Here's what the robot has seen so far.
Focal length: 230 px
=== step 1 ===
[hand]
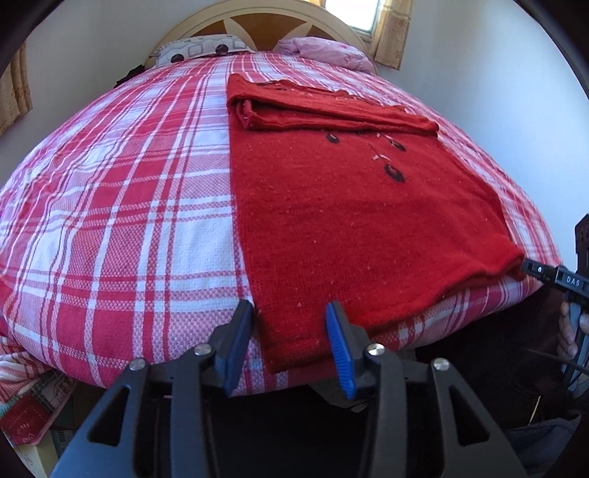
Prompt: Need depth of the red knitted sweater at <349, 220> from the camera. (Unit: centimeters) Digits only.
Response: 16.3

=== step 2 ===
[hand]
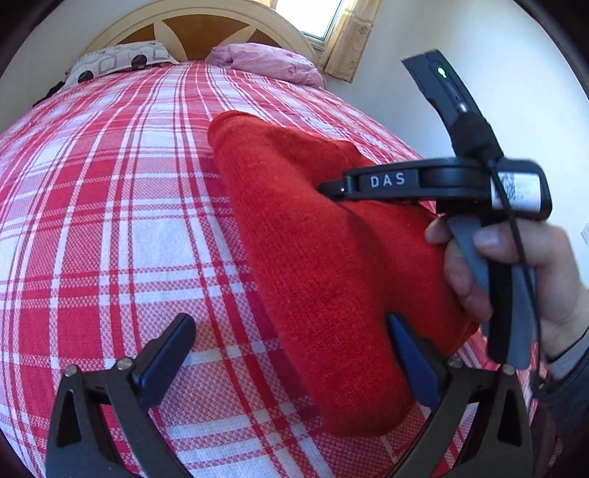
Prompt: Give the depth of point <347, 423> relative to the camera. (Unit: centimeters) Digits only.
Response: 7.6

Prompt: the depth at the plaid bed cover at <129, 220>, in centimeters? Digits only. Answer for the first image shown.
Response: 14.5

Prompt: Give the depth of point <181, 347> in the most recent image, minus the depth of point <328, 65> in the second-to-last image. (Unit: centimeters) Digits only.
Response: -82.2

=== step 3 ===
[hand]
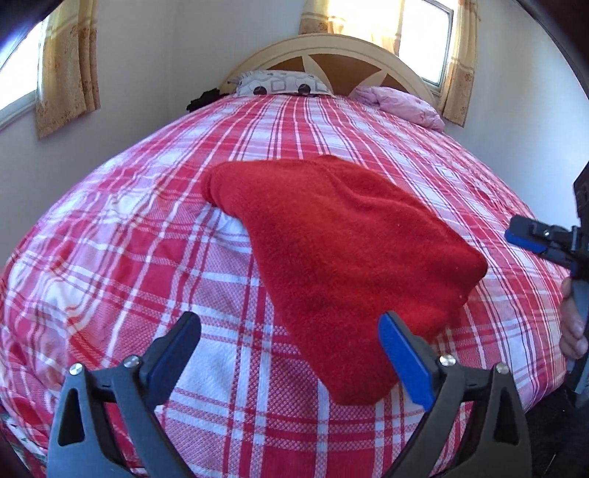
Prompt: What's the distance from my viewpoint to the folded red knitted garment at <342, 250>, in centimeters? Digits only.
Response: 15.5

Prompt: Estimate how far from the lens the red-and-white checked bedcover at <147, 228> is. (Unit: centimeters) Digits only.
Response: 21.1

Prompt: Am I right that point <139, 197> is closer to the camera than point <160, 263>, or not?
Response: No

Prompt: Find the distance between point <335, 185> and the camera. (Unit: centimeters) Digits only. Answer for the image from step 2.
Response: 16.9

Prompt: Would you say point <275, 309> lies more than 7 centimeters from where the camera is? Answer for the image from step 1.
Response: Yes

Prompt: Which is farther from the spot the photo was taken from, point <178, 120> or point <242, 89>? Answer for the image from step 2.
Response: point <242, 89>

